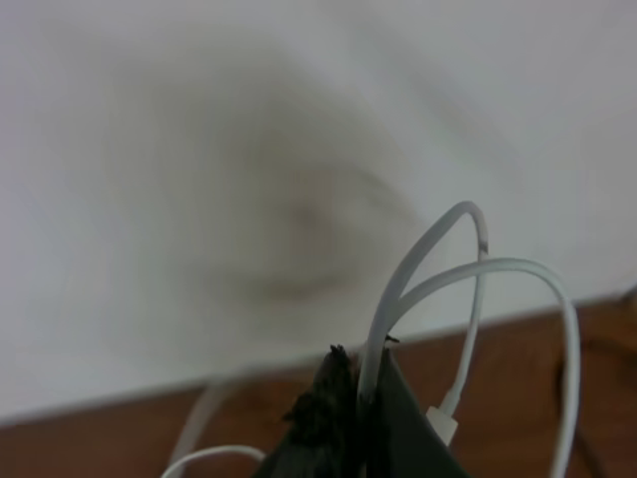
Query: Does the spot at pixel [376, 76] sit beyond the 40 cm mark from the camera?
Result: no
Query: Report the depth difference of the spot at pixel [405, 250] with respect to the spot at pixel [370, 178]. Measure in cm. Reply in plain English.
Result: The extra depth of the spot at pixel [405, 250] over the spot at pixel [370, 178] is 7.1 cm.
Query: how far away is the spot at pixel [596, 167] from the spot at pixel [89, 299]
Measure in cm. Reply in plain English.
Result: The distance separating the spot at pixel [89, 299] and the spot at pixel [596, 167] is roughly 30.9 cm.
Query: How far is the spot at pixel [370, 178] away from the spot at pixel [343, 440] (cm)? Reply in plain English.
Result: As the crow flies, the spot at pixel [370, 178] to the spot at pixel [343, 440] is 16.3 cm.
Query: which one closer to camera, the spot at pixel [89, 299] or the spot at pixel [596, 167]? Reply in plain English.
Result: Of the spot at pixel [89, 299] and the spot at pixel [596, 167], the one in front from the camera's view is the spot at pixel [89, 299].
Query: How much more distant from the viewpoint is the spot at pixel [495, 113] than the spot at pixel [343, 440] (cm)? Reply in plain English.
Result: Measured from the camera, the spot at pixel [495, 113] sits behind the spot at pixel [343, 440] by 13.8 cm.
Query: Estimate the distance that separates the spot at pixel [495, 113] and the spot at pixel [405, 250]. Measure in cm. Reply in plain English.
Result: Straight-line distance, the spot at pixel [495, 113] to the spot at pixel [405, 250]: 11.0 cm.
